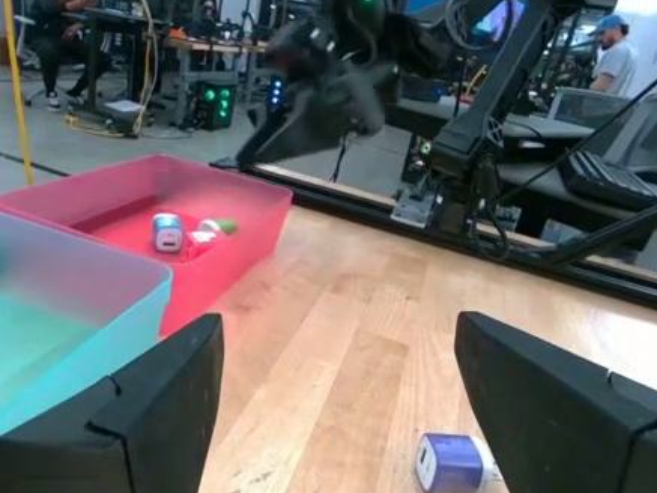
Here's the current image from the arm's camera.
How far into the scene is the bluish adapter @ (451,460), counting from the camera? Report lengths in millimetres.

285 millimetres.

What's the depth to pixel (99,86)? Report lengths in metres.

4.442 metres.

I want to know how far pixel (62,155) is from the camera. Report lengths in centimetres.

324.5 centimetres.

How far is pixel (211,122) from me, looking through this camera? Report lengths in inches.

190.4 inches.

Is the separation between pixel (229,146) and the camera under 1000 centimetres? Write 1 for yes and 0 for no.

1

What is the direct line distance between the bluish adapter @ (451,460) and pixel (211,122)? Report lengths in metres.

4.919 metres.

